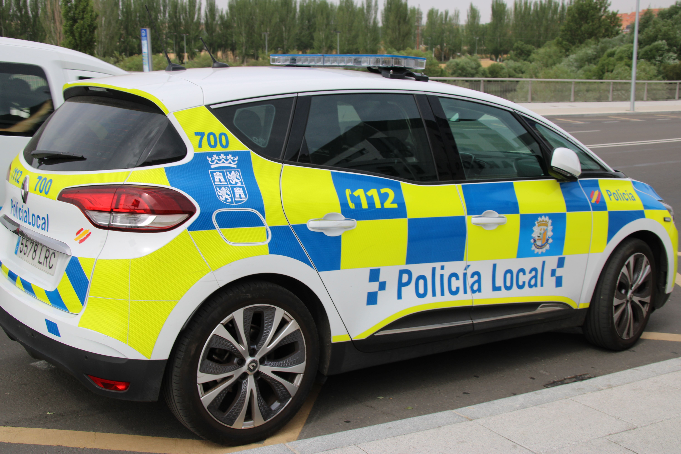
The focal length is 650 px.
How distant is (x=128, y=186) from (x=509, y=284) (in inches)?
81.1

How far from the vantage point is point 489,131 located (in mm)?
3652

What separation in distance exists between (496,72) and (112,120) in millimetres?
52479

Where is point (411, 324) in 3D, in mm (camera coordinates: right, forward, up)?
(351, 3199, -478)

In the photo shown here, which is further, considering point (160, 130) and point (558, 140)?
point (558, 140)

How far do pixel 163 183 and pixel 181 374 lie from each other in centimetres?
76

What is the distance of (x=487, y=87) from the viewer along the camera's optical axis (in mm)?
27406

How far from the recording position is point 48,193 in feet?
9.04

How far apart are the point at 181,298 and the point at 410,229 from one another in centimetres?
115

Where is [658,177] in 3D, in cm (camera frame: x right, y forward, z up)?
(546, 1119, 84)

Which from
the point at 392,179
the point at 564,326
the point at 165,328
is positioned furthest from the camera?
the point at 564,326

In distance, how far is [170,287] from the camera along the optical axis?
2.50 meters

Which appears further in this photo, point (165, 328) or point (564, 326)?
point (564, 326)

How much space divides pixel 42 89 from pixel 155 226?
3590 mm

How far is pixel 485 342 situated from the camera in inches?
140

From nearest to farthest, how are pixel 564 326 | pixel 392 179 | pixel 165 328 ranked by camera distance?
pixel 165 328 → pixel 392 179 → pixel 564 326

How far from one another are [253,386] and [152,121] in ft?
3.91

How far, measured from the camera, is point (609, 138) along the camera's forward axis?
58.9 ft

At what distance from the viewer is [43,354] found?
271cm

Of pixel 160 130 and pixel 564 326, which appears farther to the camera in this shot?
pixel 564 326

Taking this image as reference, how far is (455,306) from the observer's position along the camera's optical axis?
10.9ft

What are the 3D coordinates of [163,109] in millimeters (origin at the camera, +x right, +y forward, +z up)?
(-729, 2680, 483)

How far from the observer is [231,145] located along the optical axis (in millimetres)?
2750
